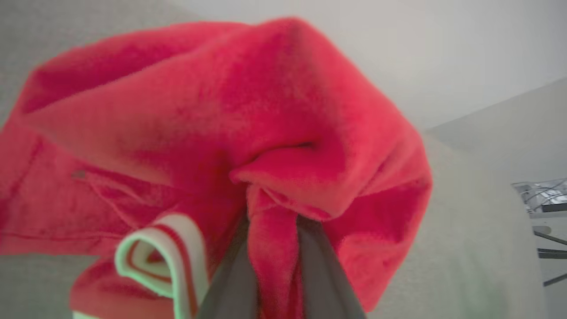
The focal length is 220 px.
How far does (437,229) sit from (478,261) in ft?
0.32

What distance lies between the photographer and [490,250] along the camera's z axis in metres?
0.30

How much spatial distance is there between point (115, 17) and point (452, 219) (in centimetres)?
41.3

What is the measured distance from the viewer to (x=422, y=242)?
0.23m

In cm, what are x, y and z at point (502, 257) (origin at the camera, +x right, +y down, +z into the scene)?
(34.9, 16.6, 32.0)

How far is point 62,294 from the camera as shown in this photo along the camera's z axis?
0.10 meters

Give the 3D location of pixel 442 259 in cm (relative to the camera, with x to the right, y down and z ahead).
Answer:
(17.9, 11.9, 23.3)

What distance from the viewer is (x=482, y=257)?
28.2 centimetres

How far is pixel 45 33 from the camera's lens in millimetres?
141

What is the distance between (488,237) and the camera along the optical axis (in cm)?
31.4

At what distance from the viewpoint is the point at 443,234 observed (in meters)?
0.25

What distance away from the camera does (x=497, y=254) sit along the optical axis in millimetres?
312

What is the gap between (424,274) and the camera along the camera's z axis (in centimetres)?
21.1

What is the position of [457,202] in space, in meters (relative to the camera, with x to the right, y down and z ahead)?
(0.248, 0.071, 0.297)

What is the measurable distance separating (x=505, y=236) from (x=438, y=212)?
0.23 m

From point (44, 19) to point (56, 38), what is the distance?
0.02 meters
